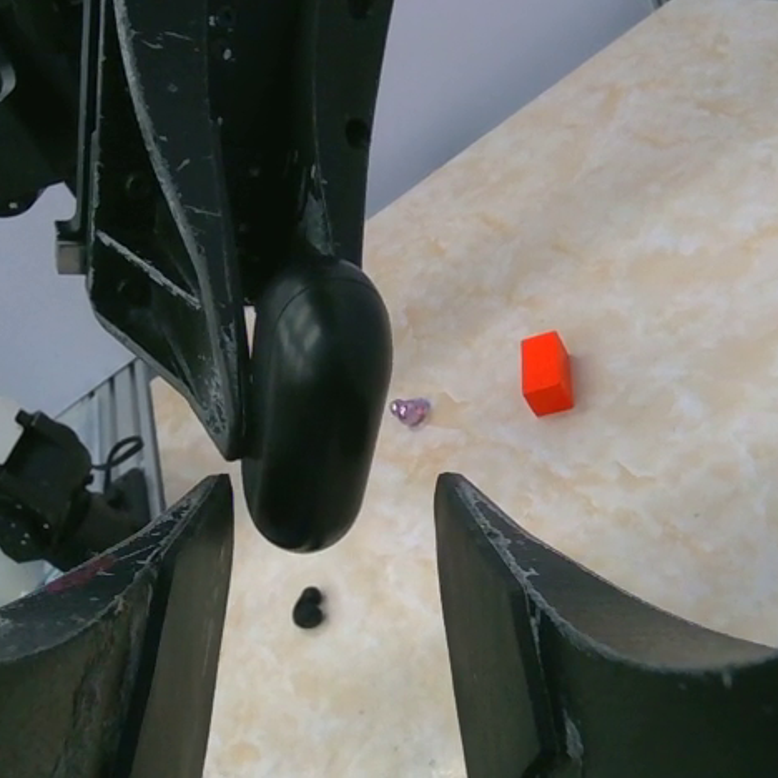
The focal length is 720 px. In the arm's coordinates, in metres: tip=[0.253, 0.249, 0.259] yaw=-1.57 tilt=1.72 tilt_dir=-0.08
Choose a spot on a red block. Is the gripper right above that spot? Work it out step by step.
Red block: pixel (547, 384)
Spot straight below the gripper: (335, 489)
Gap right in the image: about 0.027 m
Gap up in the image: about 0.245 m
Image right, in the arm's axes = (cos(yaw), sin(yaw)) = (cos(-1.57), sin(-1.57)) = (0.001, -1.000)
Image up, in the arm's axes = (-sin(yaw), cos(yaw)) = (1.000, 0.001)
Move = gap right * image right + gap up * image up = 0.027 * (0.001, -1.000) + 0.245 * (1.000, 0.001) = (0.245, -0.027) m
New position = tip + move = (0.253, 0.249) + (0.245, -0.027) = (0.498, 0.222) m
Length of the move = sqrt(0.245^2 + (-0.027)^2) = 0.246 m
Lined up (within 0.02 m)? 0.246 >= 0.02, so no
